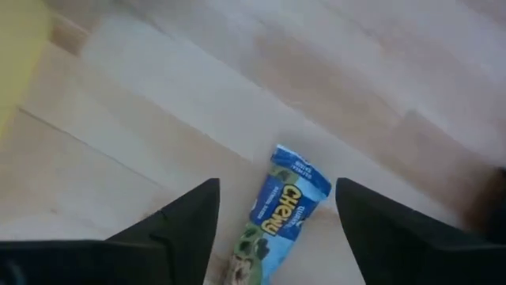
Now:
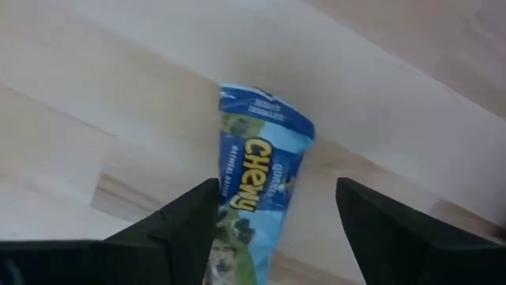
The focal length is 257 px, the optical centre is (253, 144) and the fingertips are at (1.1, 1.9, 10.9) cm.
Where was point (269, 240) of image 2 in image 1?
[277, 260]
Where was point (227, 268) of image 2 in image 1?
[242, 276]
